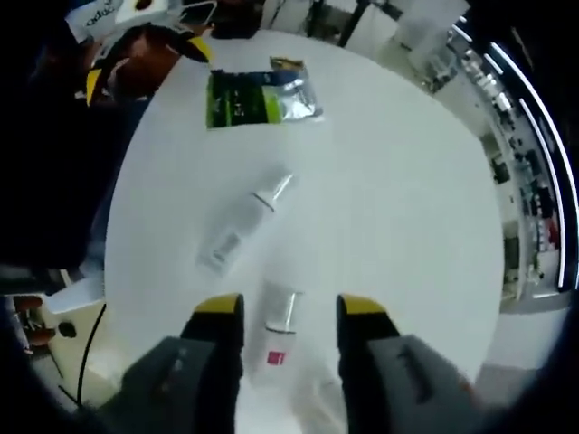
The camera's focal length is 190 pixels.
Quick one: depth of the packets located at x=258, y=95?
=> 9.0 inches
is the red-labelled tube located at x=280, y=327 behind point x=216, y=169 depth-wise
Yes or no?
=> no
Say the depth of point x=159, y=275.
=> 6.2 inches
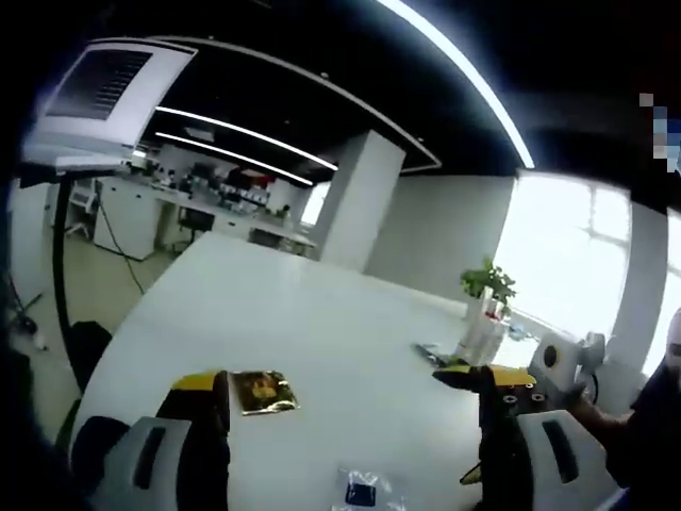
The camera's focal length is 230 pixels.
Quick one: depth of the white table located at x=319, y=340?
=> 14.0 inches
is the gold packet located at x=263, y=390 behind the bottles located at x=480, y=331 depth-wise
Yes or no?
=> no
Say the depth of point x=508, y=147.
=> 81.6 inches
